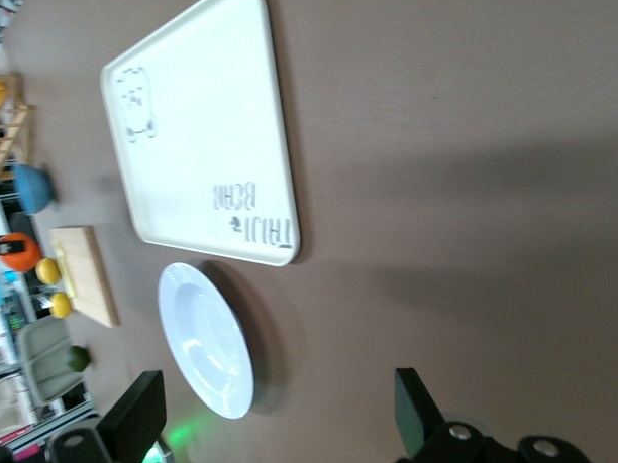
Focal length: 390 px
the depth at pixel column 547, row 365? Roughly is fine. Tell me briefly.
I'd say 0.25 metres.
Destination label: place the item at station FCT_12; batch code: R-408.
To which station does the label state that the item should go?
The label states that the item should go to station FCT_12.
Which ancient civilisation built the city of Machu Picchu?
The Inca civilisation
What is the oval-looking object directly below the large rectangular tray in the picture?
It is a white plate.
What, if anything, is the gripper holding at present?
Nothing
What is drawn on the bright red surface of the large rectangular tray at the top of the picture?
The tray's surface is white rather than red, and it bears a simple line drawing and some lettering.
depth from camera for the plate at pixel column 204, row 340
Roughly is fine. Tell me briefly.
Its depth is about 0.57 metres.
